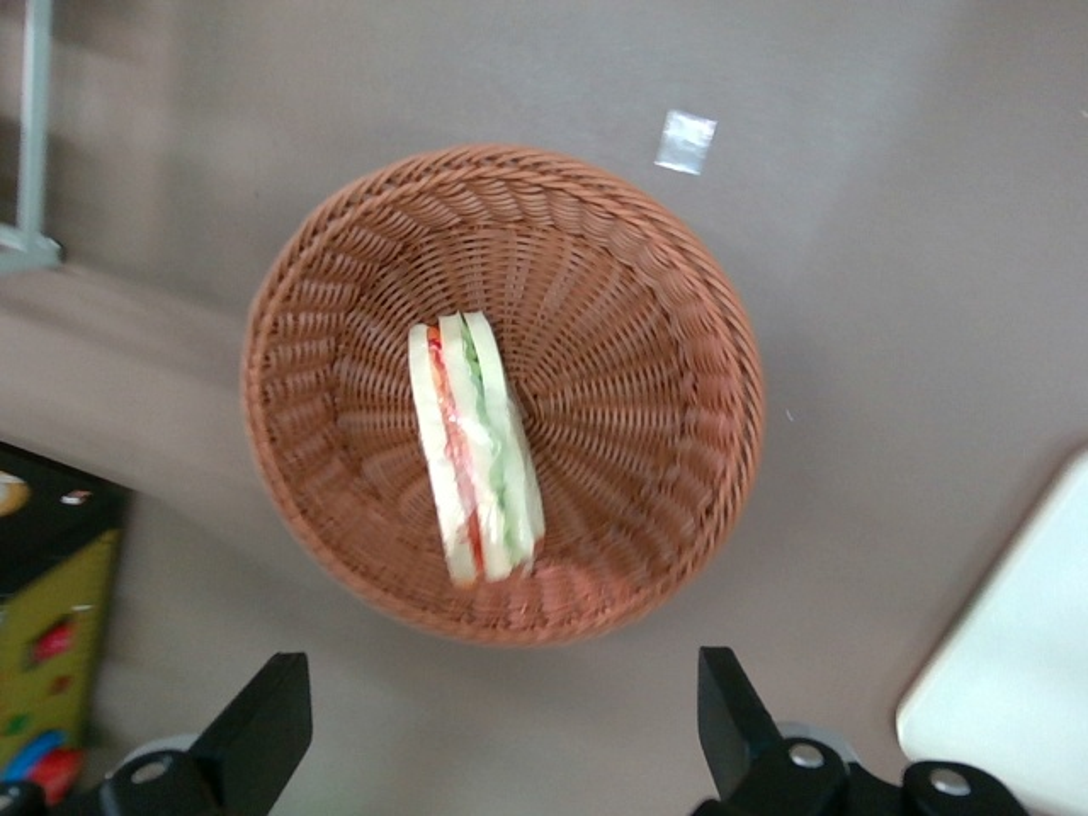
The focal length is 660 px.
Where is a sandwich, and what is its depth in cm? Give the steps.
Position in the image: (476, 451)
Edges: (425, 458), (524, 436)
Span in the image = √((524 − 425)² + (458 − 436)²) = 101 px
Physical span ≈ 5.4 cm
Distance = focal length × physical span ÷ span in the image = 660 × 5.4 ÷ 101 = 35.3 cm
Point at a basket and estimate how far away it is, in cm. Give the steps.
Position in the image: (646, 340)
Edges: (245, 395), (762, 395)
Span in the image = 762 − 245 = 517 px
Physical span ≈ 29.0 cm
Distance = focal length × physical span ÷ span in the image = 660 × 29.0 ÷ 517 = 37.0 cm
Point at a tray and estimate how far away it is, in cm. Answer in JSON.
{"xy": [1022, 680], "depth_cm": 46.3}
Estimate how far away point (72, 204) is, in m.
0.404
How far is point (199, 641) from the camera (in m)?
0.504
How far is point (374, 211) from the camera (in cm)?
34.4
